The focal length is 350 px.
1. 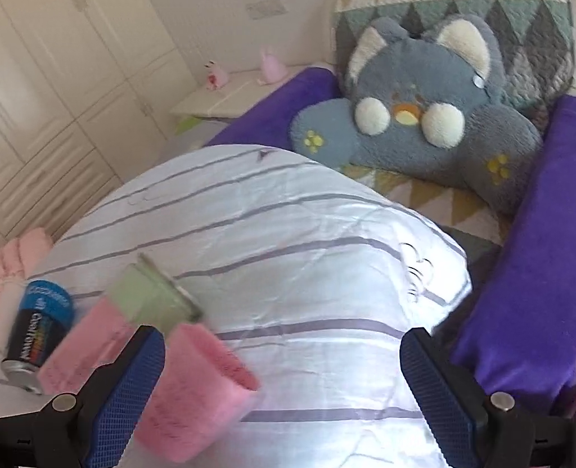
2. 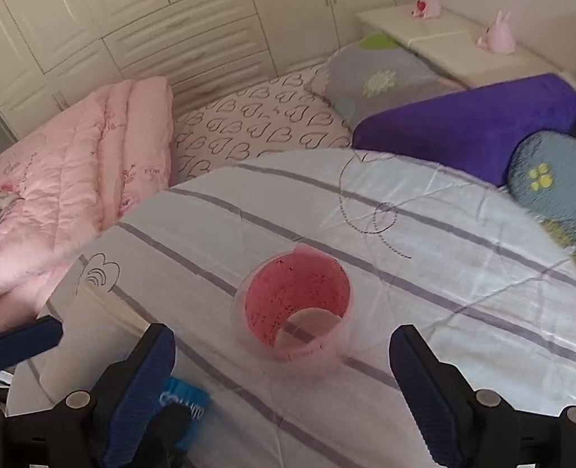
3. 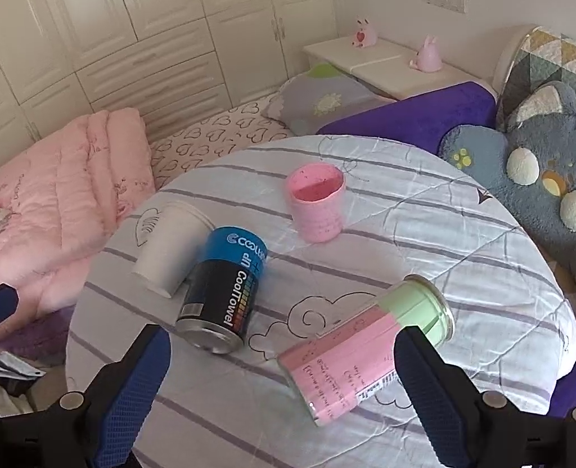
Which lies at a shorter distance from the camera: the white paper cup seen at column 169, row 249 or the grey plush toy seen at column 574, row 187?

the white paper cup

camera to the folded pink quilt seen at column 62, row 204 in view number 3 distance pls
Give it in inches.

35.1 inches

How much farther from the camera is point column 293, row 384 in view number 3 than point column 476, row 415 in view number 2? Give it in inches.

6.4 inches

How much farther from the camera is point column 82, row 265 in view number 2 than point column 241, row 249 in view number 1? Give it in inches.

1.8 inches

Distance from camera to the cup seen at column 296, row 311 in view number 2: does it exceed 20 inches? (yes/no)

no

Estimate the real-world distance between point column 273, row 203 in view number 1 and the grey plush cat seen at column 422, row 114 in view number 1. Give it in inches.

19.4 inches

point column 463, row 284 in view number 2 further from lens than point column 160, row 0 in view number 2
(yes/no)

no

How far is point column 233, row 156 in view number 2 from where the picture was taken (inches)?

45.0 inches

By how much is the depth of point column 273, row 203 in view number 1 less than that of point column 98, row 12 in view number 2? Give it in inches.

38.3 inches

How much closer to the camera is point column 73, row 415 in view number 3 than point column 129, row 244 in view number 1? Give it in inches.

12.8 inches

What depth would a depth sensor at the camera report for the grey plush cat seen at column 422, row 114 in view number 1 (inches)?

25.7 inches

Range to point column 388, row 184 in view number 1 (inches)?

31.3 inches

